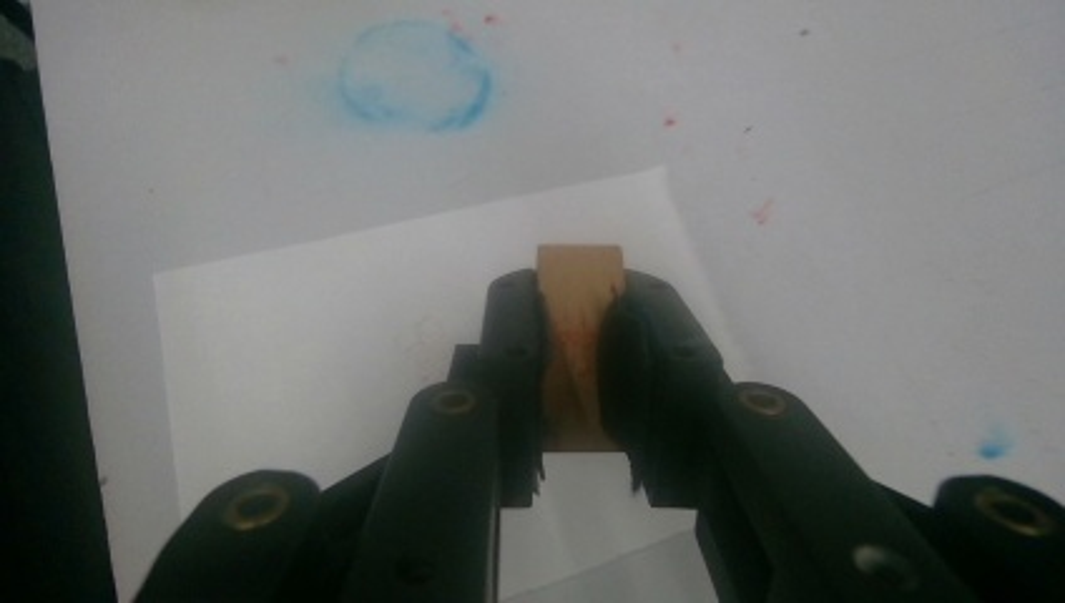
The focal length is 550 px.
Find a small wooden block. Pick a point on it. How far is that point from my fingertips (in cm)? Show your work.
Where the fingertips would meet: at (574, 333), depth ≈ 11.2 cm
Small wooden block: at (578, 270), depth ≈ 9.9 cm
Ahead = object depth - fingertip depth = 9.9 - 11.2 = -1.3 cm
Right of the fingertips ≈ 0.0 cm
Down from the fingertips ≈ -1.2 cm
Distance = √(ahead² + right² + down²) = √((-1.3)² + 0.0² + (-1.2)²) = 1.8 cm
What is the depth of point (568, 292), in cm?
9.8
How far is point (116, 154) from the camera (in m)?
0.155
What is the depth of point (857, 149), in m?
0.192
